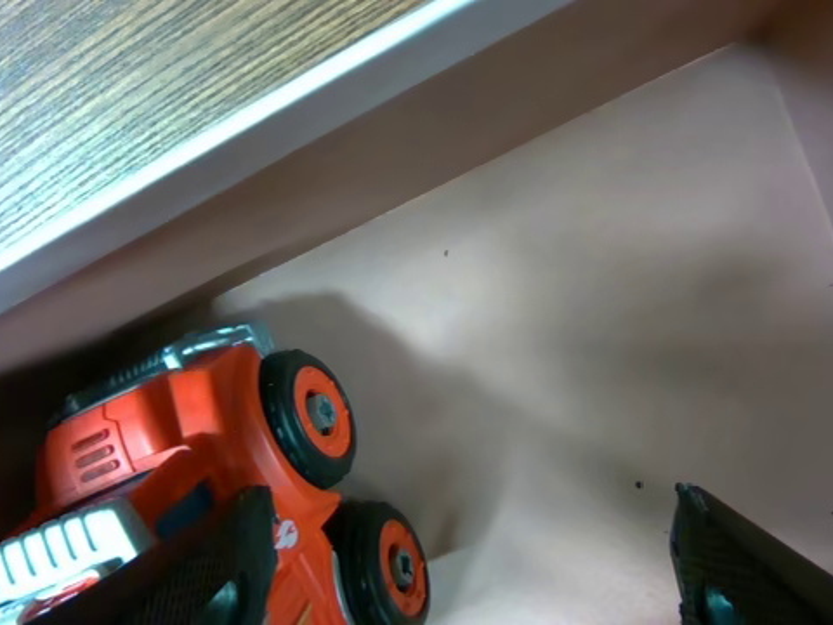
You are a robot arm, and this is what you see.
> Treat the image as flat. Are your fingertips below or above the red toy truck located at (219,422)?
Below
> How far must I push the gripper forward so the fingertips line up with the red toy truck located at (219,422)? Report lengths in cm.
2.0 cm
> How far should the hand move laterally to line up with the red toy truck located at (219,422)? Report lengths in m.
Left: 0.051 m
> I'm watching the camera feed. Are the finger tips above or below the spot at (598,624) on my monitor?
Above
